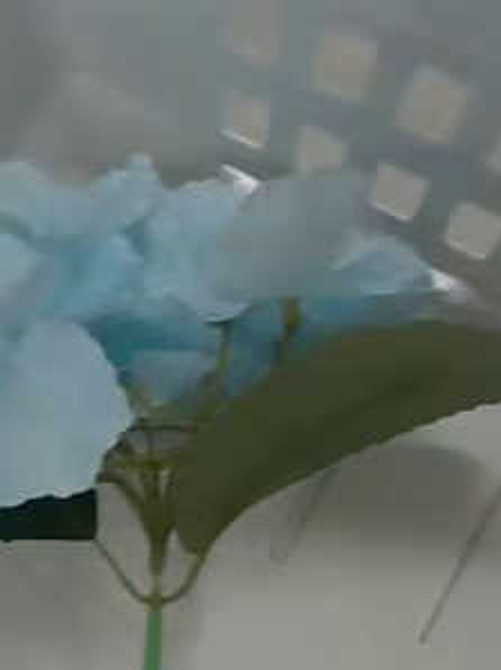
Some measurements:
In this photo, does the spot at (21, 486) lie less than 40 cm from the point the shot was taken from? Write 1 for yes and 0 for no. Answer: 1
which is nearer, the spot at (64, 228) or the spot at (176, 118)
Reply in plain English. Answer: Of the spot at (64, 228) and the spot at (176, 118), the shallower in depth is the spot at (64, 228).
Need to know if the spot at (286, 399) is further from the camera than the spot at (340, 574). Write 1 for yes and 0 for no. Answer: 0
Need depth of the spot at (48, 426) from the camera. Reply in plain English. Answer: The spot at (48, 426) appears at a camera distance of 18.7 cm.
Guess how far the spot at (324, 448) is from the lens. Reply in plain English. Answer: The spot at (324, 448) appears at a camera distance of 21.3 cm.
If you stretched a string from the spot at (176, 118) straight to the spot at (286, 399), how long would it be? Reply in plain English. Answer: The distance from the spot at (176, 118) to the spot at (286, 399) is 11.4 cm.
